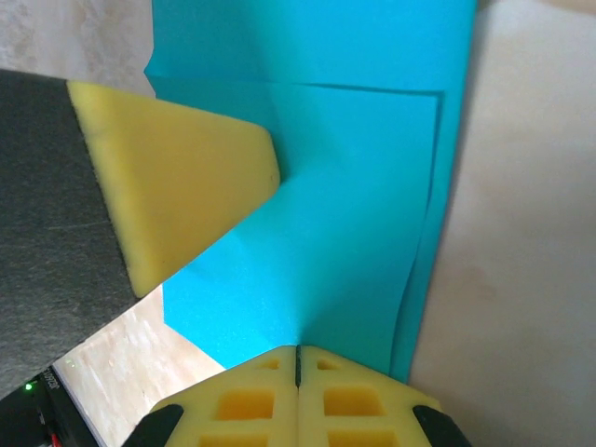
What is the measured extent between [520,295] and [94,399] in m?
0.276

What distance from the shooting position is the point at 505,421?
0.064m

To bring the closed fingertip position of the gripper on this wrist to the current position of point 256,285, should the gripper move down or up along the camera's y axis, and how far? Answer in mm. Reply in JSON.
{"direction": "up", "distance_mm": 19}

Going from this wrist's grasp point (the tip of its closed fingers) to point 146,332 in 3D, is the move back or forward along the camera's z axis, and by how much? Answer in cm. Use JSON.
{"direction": "forward", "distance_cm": 6.8}

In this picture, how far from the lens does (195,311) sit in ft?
0.415

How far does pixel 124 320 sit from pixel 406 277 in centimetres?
15.4

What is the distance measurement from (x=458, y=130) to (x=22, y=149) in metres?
0.067

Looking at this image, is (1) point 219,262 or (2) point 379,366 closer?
(2) point 379,366

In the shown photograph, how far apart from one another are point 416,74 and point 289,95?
0.029 meters

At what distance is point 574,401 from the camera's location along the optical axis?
0.184 ft

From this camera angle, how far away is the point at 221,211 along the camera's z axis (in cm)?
6.9

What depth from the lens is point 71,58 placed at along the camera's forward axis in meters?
0.154

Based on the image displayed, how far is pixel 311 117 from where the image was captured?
0.250 feet

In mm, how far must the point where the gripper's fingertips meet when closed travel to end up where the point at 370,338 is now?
24

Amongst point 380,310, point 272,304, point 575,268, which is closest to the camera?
point 575,268

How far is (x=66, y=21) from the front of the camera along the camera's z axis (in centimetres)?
14.9

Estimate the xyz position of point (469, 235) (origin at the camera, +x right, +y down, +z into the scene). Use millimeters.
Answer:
(29, 1, 61)

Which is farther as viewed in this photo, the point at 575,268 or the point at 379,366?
the point at 379,366

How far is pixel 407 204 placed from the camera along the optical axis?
0.067 metres

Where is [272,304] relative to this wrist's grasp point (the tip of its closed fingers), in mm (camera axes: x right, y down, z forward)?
(-8, -15, 5)

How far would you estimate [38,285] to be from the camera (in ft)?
0.185

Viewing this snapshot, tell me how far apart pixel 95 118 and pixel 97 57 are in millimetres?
106

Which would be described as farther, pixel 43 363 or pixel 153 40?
pixel 153 40

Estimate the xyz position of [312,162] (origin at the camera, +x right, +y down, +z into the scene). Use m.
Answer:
(0.003, -0.014, 0.079)

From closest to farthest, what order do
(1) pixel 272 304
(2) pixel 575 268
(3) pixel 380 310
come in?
(2) pixel 575 268 → (3) pixel 380 310 → (1) pixel 272 304

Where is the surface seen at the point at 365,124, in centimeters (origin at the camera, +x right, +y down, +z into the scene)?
(1.3, -1.9, 6.8)

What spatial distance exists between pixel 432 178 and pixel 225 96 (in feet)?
0.187
